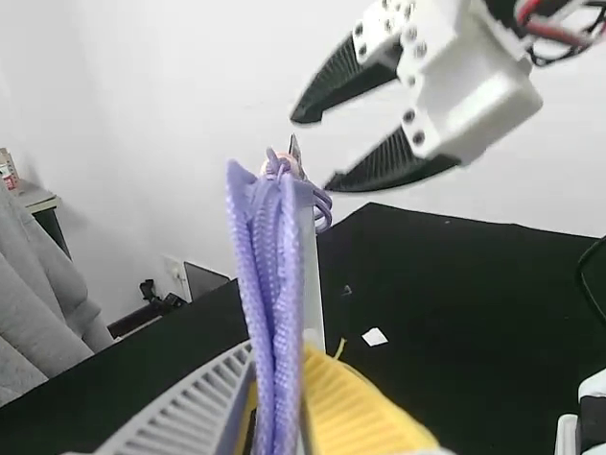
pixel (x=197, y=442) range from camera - 96 mm
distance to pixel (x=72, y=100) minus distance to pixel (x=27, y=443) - 1291 mm
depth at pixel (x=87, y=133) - 1790 mm
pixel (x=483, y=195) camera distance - 815 mm
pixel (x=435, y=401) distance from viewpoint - 420 mm
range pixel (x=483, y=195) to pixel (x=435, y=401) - 499 mm
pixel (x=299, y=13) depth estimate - 930 mm
